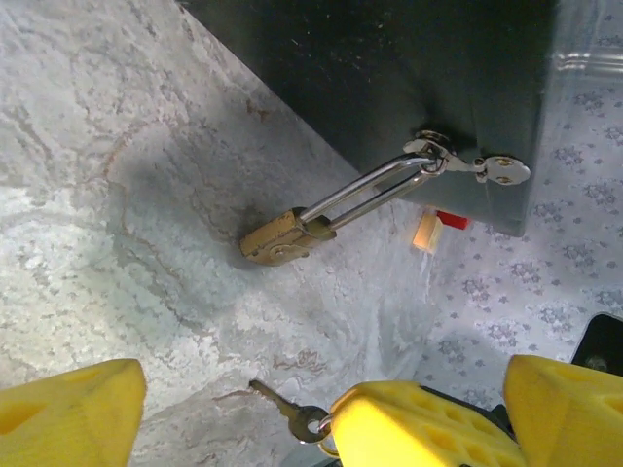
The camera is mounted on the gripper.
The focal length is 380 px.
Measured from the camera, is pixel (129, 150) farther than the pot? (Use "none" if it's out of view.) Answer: none
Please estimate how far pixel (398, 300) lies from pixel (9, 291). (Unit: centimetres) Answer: About 32.3 centimetres apart.
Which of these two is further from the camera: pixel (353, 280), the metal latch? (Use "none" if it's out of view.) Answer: Pixel (353, 280).
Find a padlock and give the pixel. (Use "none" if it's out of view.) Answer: (287, 236)
